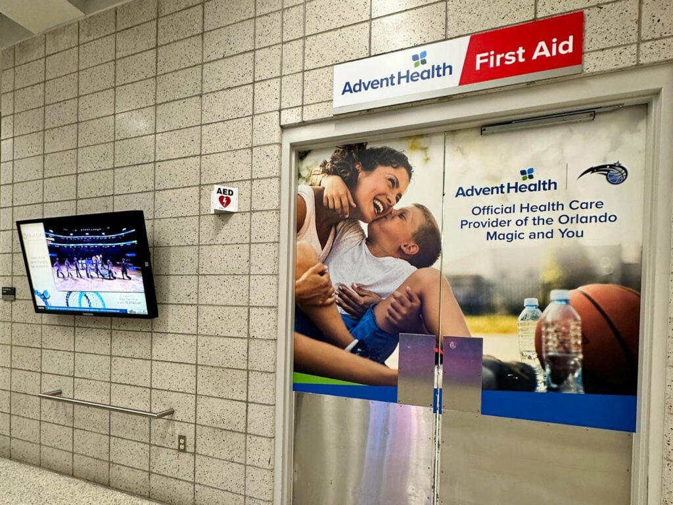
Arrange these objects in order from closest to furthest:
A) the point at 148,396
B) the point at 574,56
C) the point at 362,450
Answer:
1. the point at 574,56
2. the point at 362,450
3. the point at 148,396

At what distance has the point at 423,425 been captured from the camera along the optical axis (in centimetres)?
226

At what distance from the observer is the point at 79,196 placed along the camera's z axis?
326cm

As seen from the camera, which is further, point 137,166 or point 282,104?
point 137,166

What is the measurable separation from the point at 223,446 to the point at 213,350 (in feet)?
1.81

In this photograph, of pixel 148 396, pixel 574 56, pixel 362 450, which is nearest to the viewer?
pixel 574 56

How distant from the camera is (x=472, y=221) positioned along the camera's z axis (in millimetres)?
2197

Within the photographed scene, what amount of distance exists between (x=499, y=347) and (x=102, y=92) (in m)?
3.06

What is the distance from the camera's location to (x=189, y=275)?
9.21 feet

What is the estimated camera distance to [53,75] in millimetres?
3420

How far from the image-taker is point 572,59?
6.25 ft

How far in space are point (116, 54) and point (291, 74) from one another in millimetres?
1448

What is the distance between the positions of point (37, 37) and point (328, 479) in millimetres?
3833

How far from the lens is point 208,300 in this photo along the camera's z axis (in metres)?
2.74

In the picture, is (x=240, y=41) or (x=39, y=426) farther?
(x=39, y=426)

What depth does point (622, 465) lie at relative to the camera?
188 centimetres

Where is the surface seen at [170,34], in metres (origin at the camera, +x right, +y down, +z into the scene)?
(-1.06, -1.40, 2.92)

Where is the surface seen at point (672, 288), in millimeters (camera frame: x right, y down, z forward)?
(1290, 137, 1744)

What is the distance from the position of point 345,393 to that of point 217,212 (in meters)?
1.27

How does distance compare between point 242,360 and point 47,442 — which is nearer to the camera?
point 242,360

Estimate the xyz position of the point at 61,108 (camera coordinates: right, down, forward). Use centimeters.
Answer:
(-204, -107, 337)

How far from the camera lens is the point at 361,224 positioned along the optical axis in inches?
97.2

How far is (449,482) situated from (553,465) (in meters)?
0.49
